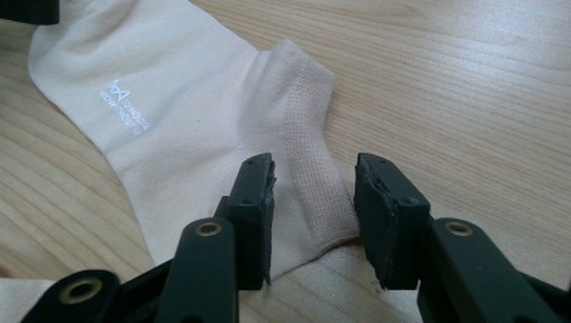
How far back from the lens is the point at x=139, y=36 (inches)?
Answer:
6.4 in
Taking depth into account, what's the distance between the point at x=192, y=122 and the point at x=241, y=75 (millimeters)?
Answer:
31 mm
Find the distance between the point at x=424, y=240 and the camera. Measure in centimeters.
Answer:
7.0 cm
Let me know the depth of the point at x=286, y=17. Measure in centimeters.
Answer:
16.0 cm
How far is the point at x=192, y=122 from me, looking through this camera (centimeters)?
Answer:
13.4 cm
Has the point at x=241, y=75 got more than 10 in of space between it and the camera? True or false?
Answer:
false
